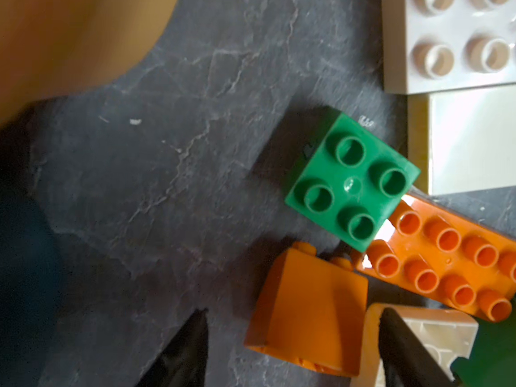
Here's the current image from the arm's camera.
(1) If a cursor that belongs on the green lego brick located at (349,179) sat on the orange brick located at (436,254) instead, which way would it be off, right or left?
Solution: Right
(2) Suppose the frame were flipped horizontally; would the green lego brick located at (349,179) then be leftward of the orange brick located at (436,254)?
Solution: No
